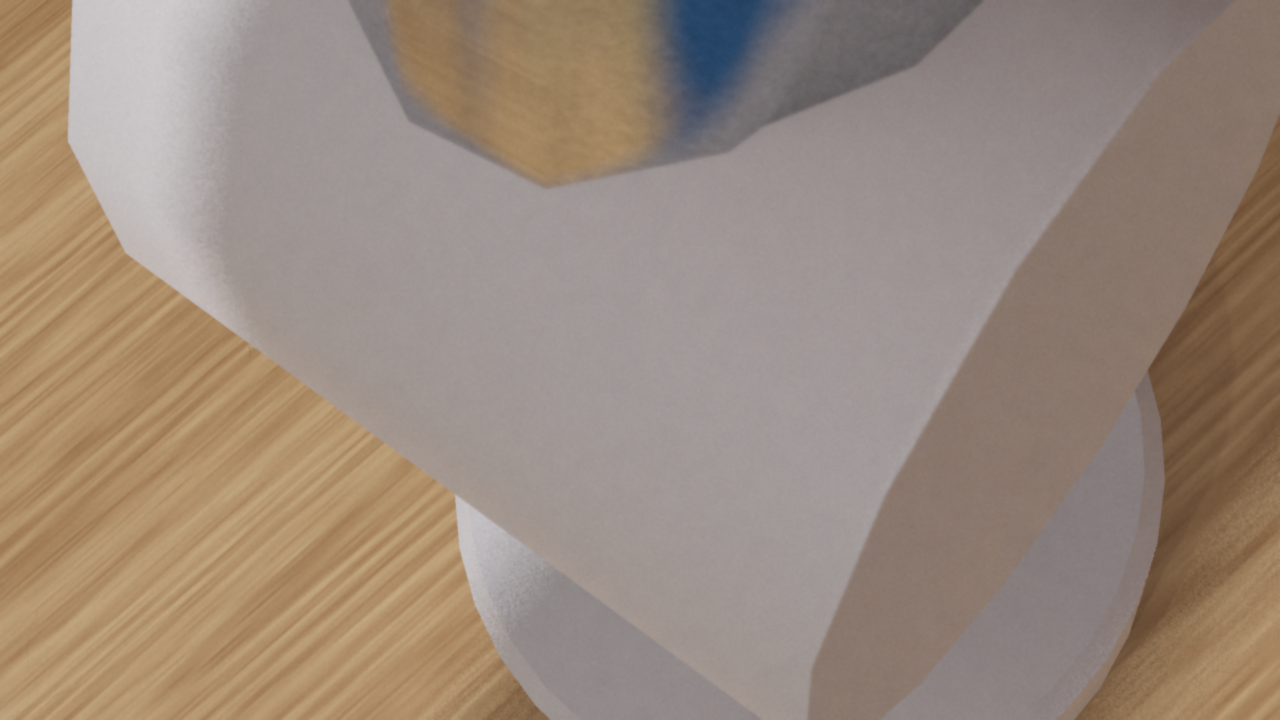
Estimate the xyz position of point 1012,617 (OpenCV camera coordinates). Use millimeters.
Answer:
(70, 48, 318)

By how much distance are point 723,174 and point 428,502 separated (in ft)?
0.767

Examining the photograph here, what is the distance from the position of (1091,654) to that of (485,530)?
120 millimetres

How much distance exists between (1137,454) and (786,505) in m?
0.176

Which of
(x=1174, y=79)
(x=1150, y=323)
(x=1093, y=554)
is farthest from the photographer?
(x=1093, y=554)

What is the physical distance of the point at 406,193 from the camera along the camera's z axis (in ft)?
0.603

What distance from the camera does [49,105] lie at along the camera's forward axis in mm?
453

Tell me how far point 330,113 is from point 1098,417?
0.382 ft

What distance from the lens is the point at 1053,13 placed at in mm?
164

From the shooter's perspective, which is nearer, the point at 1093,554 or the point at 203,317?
the point at 1093,554

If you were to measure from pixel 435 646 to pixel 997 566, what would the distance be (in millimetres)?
171

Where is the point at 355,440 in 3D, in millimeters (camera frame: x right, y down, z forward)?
(-67, 19, 398)

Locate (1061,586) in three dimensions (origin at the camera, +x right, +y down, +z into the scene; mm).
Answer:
(79, 42, 318)

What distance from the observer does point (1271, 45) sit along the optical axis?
19.7cm

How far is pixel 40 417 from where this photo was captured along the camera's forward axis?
0.417m

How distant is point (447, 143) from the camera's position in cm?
18.1

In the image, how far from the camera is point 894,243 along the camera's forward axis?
16.0 cm

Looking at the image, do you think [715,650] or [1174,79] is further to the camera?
[715,650]

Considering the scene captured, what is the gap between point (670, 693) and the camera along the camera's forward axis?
1.067 ft

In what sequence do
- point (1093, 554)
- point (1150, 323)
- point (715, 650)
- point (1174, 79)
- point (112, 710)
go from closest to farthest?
point (1174, 79)
point (715, 650)
point (1150, 323)
point (1093, 554)
point (112, 710)

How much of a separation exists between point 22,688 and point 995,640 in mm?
222

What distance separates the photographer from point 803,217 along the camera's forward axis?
0.164 metres

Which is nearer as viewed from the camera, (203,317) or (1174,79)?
(1174,79)
